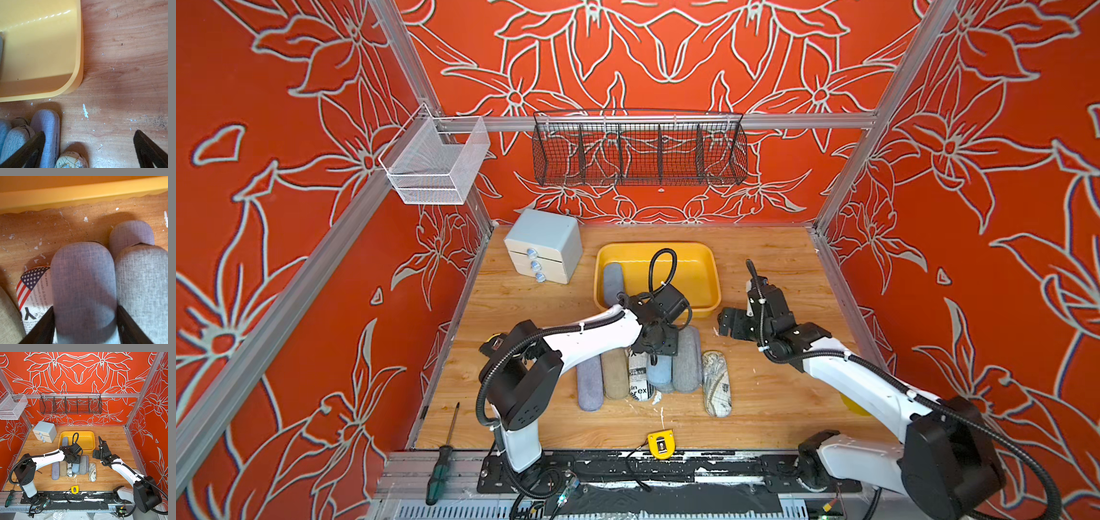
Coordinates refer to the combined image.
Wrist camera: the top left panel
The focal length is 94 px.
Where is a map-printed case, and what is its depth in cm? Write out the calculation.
Pixel: (71, 159)
Endpoints: (57, 159), (85, 159)
Span in pixels = 85 - 57 = 28 px
Actual span ≈ 4.9 cm
Distance from the camera = focal length · actual span / span in pixels = 94 · 4.9 / 28 = 16.4 cm
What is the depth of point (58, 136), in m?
0.20
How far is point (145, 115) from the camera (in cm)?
17.4
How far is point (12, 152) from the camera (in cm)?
14.5
